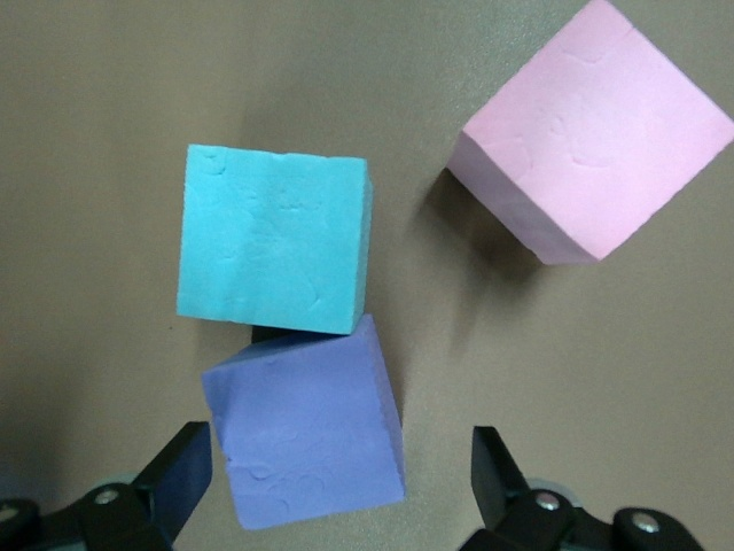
Question: If someone pokes the right side of the pink block at pixel column 600, row 131 from the camera's perspective, does it slide closer or farther with respect to the light blue block at pixel column 276, row 235?
Answer: closer

Question: Suppose someone mistakenly exchanged the positions of the pink block at pixel column 600, row 131 and the purple block at pixel column 304, row 410. Would the pink block at pixel column 600, row 131 end up on the left or right of the purple block at pixel column 304, row 410 from this camera's view?
Answer: left

